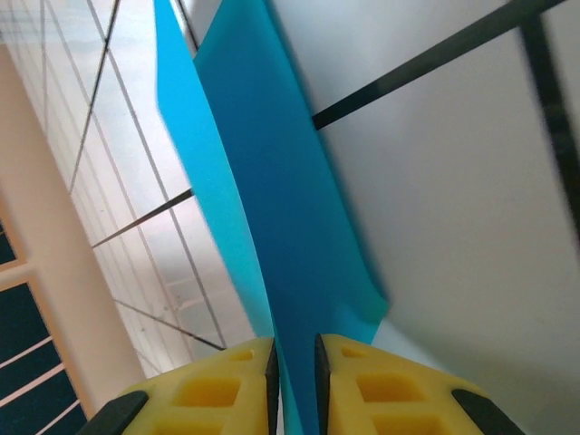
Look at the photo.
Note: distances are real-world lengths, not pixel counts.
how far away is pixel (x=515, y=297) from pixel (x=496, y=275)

0.006 m

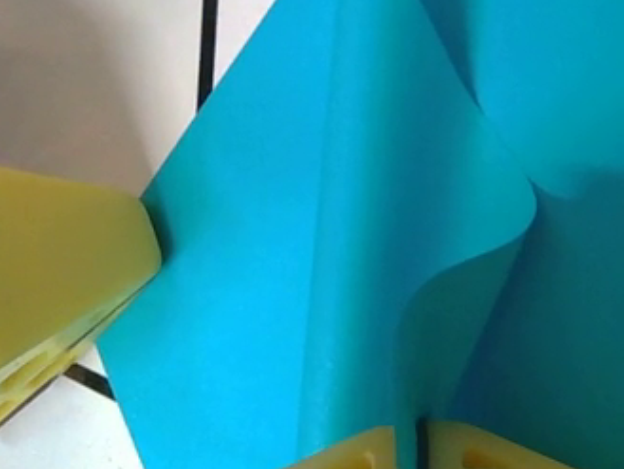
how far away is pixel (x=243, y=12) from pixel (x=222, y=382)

0.062 m

